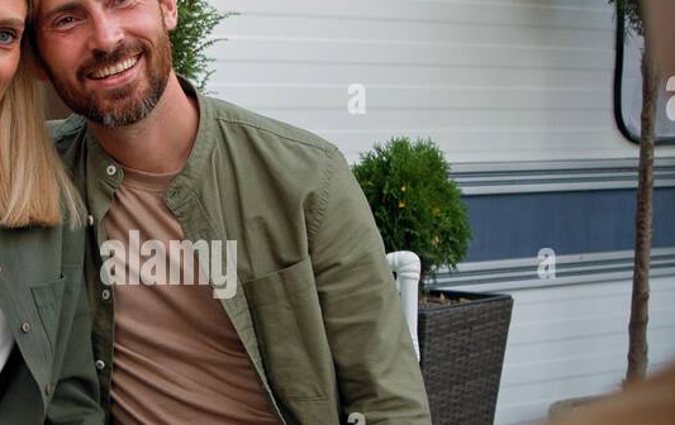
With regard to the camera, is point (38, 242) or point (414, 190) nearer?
point (38, 242)

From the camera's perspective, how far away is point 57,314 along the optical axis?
2356 mm

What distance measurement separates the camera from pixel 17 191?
235 cm

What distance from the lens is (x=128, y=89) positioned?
100 inches

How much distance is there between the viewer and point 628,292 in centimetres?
672

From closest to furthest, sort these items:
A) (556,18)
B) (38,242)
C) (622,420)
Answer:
(622,420), (38,242), (556,18)

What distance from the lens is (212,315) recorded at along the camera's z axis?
2570 mm

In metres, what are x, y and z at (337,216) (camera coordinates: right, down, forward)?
(0.00, 0.01, 2.62)

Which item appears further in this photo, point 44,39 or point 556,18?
point 556,18

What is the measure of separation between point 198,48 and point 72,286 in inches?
89.7

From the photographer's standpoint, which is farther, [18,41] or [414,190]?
[414,190]

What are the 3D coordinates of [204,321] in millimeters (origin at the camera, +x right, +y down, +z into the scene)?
(-228, 188, 2574)

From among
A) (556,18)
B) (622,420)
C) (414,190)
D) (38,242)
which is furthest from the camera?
(556,18)

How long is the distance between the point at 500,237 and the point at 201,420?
143 inches

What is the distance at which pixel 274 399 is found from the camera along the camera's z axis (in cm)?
253

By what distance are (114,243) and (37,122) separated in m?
0.26

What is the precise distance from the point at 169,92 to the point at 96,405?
575 millimetres

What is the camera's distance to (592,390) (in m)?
6.52

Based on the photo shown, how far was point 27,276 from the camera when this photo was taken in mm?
2315

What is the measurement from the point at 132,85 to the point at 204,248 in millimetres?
303

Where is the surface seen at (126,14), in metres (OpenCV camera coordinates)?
(-0.36, -0.34, 2.56)

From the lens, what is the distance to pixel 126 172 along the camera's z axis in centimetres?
265

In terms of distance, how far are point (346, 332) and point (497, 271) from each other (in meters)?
3.58
